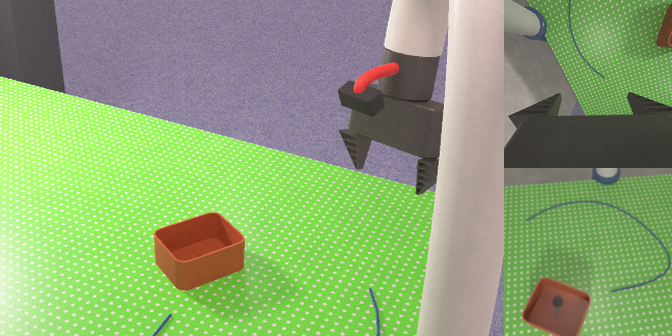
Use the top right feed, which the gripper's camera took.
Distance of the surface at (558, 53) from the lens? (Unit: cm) roughly 33 centimetres
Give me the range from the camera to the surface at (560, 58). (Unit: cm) roughly 34 centimetres
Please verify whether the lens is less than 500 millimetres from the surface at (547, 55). no
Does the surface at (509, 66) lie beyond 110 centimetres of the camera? no
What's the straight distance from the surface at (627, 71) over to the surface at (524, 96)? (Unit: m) roughly 0.51 metres
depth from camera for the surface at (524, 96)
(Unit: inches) roughly 20 inches
